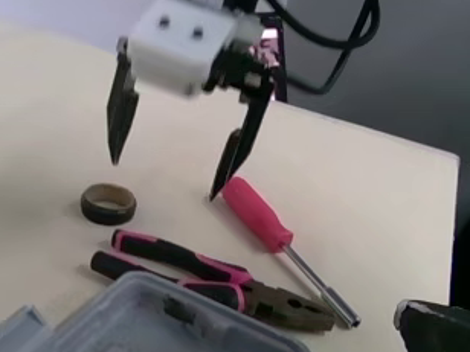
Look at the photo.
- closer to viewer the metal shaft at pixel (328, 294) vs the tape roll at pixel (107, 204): The metal shaft
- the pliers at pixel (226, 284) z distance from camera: 0.372 m
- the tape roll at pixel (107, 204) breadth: 0.040 m
